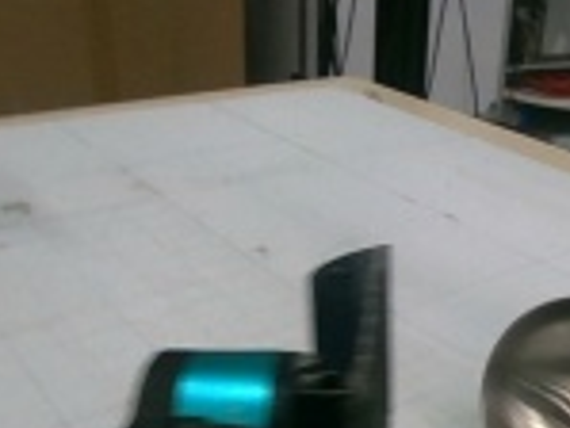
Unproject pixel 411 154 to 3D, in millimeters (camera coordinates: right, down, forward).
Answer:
(94, -43, 610)

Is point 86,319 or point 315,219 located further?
point 315,219

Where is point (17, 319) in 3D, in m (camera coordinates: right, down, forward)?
(-0.117, 0.048, 0.388)

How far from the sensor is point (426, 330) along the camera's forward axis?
36.5 cm

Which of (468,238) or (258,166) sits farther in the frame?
(258,166)

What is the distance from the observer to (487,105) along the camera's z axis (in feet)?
8.660

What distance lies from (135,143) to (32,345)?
0.961ft

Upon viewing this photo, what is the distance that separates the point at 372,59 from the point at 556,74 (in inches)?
60.84

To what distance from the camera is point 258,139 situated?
2.142ft

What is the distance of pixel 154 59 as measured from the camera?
211.6 centimetres

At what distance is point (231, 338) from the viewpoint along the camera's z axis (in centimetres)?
36.4

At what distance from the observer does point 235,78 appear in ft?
7.252

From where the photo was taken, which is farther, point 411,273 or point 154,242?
point 154,242

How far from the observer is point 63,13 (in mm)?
2009

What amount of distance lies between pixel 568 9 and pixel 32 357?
3.041 m

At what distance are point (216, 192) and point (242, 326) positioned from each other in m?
0.177

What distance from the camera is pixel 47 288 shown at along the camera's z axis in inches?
16.36

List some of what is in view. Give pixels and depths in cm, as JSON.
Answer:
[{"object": "bowl", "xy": [552, 403], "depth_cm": 26.0}]
